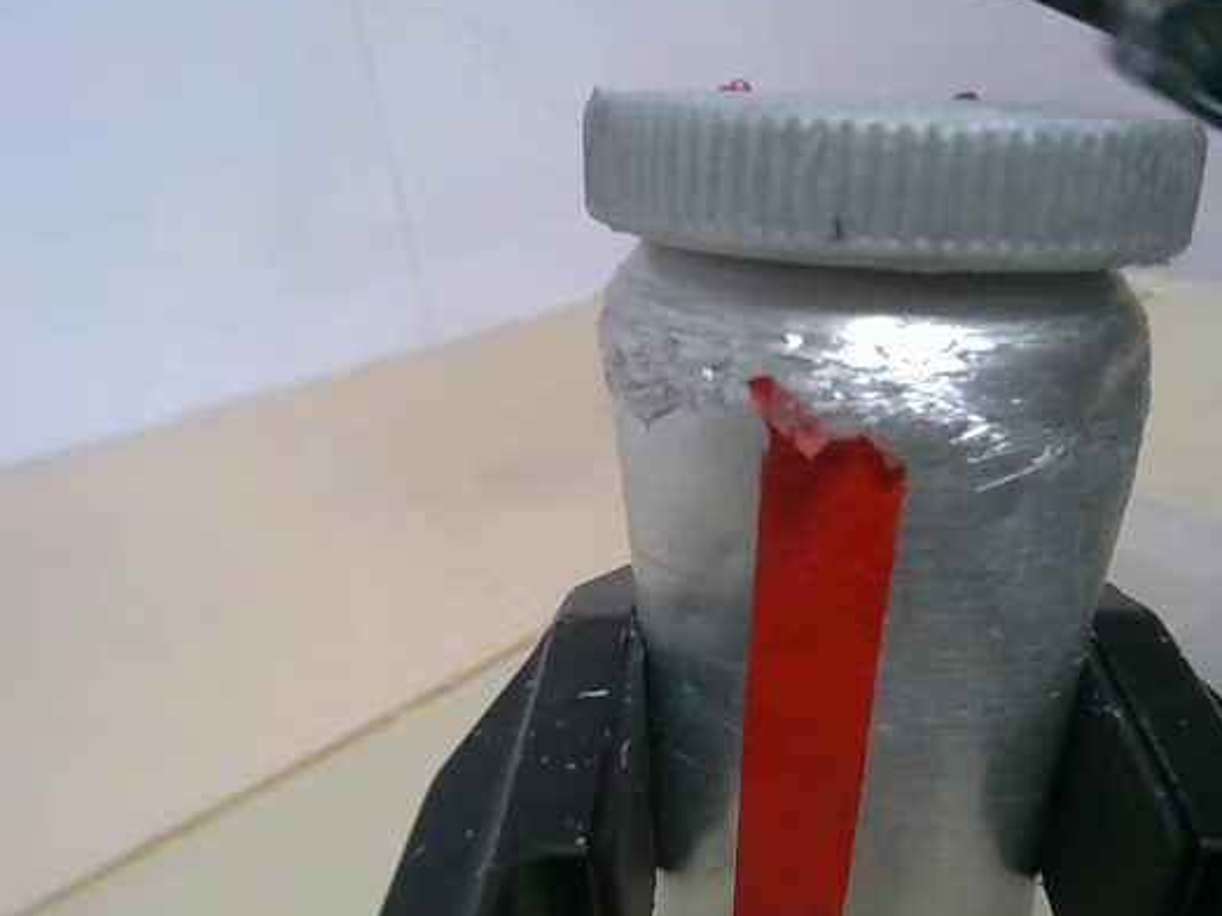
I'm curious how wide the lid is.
0.4 in
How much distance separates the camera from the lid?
2.2 in
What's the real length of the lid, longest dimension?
1.6 in
